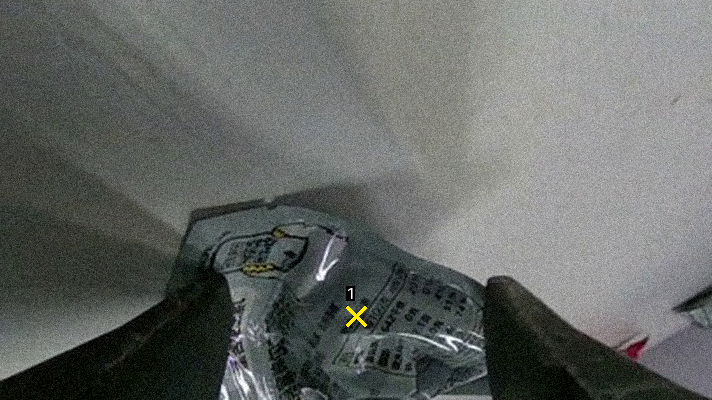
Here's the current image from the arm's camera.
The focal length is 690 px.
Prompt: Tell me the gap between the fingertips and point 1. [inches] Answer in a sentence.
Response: Right now, point 1 is 0.3 inches from the gripper tips.

